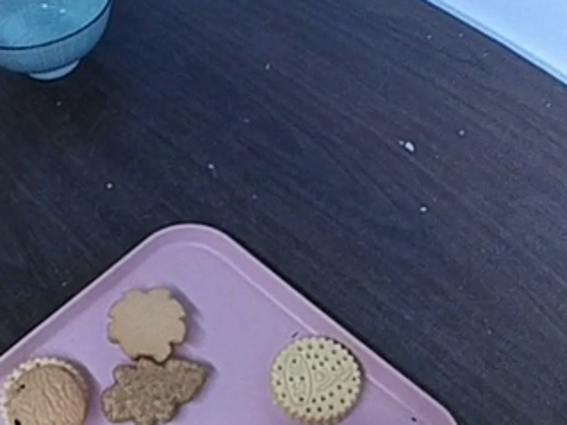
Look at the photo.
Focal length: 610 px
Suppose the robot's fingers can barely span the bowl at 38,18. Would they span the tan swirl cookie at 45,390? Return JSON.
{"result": "yes"}
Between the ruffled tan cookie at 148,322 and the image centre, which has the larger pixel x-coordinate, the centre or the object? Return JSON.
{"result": "the centre"}
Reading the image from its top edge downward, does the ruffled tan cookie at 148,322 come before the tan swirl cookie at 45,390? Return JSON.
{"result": "yes"}
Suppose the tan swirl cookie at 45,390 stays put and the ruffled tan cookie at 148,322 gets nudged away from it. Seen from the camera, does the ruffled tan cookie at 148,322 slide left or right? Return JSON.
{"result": "right"}
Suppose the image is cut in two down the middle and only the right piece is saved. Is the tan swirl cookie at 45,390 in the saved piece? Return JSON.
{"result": "no"}
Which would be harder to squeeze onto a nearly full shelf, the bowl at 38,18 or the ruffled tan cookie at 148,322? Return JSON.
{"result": "the bowl"}
